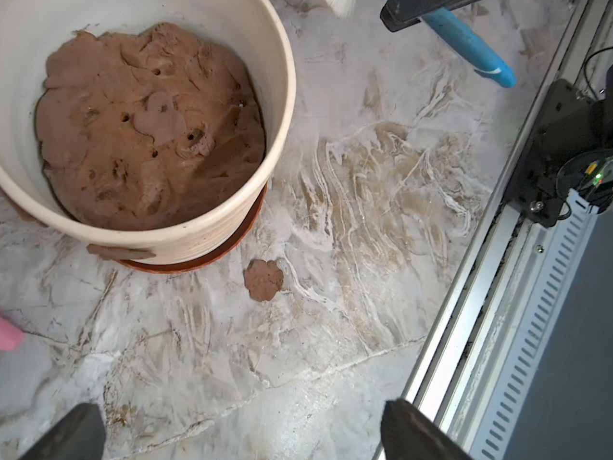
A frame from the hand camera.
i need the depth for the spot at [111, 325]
Roughly 297 millimeters
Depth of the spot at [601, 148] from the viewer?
Roughly 434 millimeters
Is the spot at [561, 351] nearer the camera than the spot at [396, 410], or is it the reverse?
The spot at [396, 410]
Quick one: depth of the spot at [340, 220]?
Roughly 397 millimeters
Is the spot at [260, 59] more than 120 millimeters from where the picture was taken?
Yes
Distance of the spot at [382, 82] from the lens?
Roughly 452 millimeters
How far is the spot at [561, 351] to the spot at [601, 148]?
Roughly 223 millimeters
